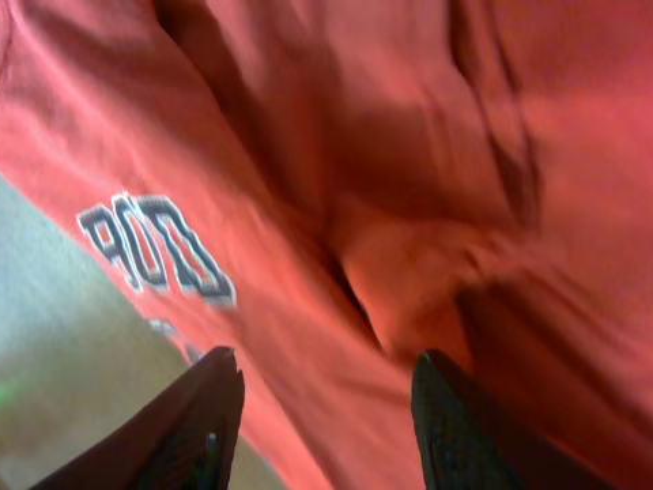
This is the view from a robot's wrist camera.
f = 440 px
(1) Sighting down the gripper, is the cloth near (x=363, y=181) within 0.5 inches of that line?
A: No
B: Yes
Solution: A
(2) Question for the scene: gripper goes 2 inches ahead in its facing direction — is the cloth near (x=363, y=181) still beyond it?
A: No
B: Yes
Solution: B
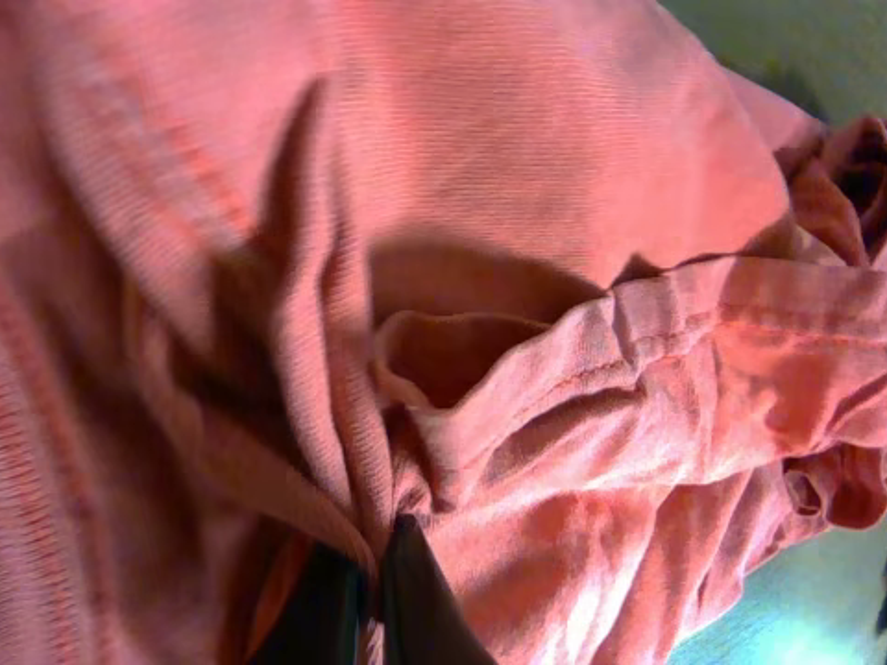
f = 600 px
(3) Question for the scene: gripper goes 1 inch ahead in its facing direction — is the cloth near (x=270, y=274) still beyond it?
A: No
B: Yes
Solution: A
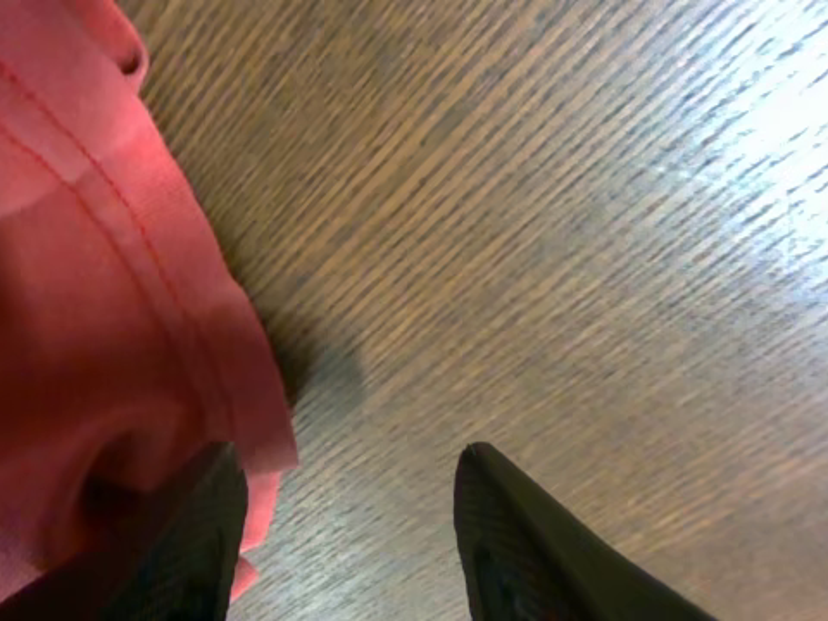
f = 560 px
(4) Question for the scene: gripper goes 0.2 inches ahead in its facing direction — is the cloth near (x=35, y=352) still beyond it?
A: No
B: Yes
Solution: B
